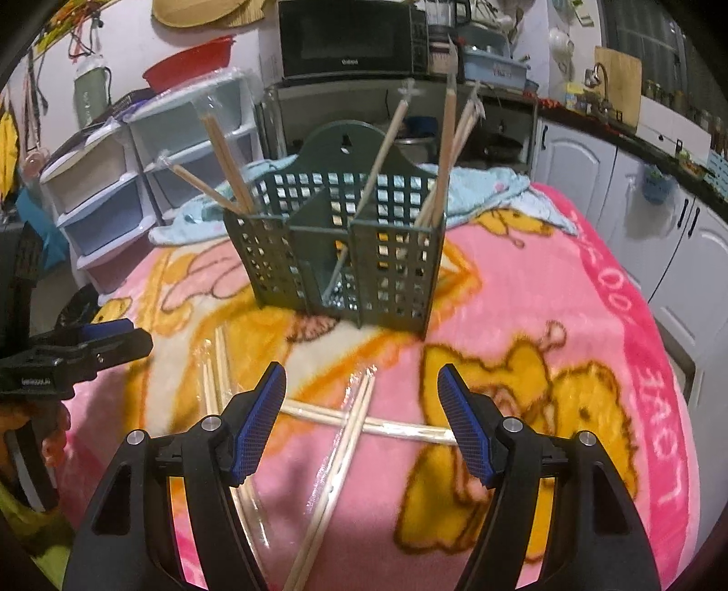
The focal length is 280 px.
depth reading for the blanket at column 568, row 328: 214 mm
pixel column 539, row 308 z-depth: 243 mm
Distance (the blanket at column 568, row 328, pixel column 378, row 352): 186 mm
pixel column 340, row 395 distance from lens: 202 mm
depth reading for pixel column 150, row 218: 640 mm
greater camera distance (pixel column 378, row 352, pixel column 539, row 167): Pixel column 539, row 167
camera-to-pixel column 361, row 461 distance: 164 mm
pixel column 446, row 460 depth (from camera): 159 mm
